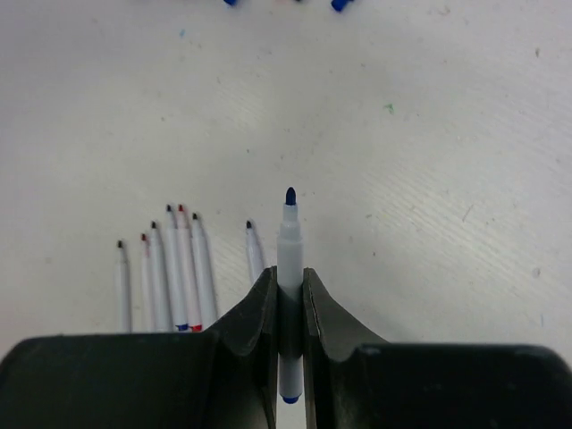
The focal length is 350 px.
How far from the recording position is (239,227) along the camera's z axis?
0.787ft

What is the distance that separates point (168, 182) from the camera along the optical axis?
25.1cm

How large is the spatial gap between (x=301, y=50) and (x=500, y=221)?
0.167 meters

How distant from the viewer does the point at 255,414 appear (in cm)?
6.4

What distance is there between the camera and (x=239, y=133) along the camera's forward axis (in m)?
0.242

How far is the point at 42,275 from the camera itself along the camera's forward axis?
27.2 centimetres

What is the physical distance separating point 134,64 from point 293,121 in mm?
132

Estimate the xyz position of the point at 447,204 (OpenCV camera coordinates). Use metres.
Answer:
(0.094, -0.010, 0.214)

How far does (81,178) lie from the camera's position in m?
0.267

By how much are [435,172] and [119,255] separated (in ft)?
0.741

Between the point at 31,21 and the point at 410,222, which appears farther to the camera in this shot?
the point at 31,21

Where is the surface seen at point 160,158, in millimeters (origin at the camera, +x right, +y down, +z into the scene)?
(-96, -44, 253)

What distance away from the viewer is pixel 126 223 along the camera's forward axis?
258 millimetres

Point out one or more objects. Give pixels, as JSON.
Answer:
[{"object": "uncapped blue pen", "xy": [289, 228]}]

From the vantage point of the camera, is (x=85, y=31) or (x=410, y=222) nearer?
(x=410, y=222)

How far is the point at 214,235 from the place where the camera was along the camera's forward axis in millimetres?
243
